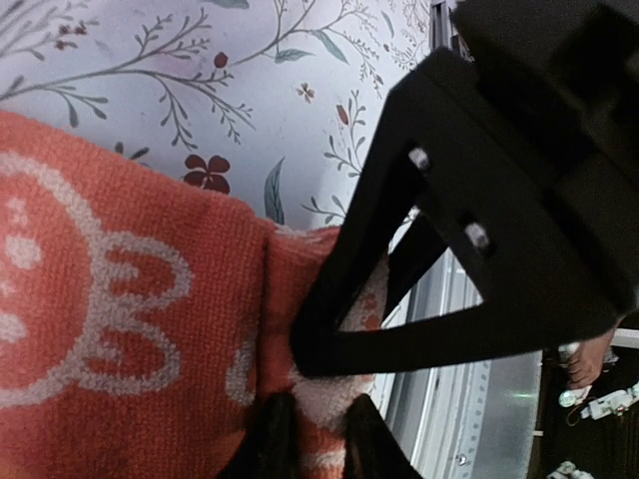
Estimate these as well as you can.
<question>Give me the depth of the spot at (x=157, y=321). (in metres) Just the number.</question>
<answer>0.07</answer>
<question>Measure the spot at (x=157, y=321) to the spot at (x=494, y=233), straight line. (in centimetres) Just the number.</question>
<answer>7</answer>
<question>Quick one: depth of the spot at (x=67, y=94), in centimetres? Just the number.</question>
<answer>7</answer>
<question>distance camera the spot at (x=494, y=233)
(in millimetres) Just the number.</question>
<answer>55</answer>
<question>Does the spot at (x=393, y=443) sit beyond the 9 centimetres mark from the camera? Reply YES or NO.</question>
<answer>NO.</answer>
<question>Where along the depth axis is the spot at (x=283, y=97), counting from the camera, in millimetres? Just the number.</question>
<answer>134</answer>
